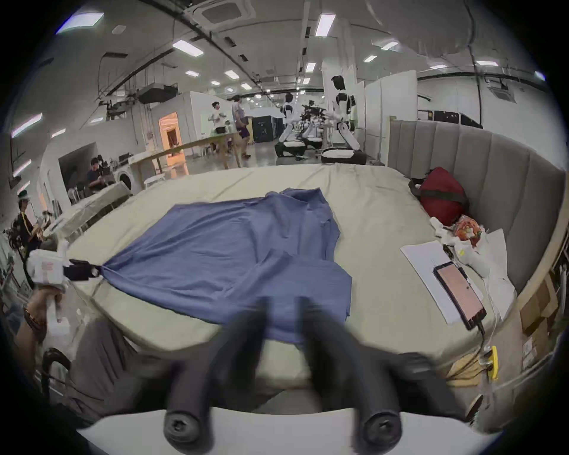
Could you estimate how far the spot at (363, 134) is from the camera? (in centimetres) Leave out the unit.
341.0

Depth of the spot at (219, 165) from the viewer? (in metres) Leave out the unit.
4.317

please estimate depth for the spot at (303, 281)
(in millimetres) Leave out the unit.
278

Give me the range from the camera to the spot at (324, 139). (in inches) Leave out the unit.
158.3

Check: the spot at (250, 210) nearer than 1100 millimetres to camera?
Yes

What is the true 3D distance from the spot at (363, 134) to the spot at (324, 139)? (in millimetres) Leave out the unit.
1040

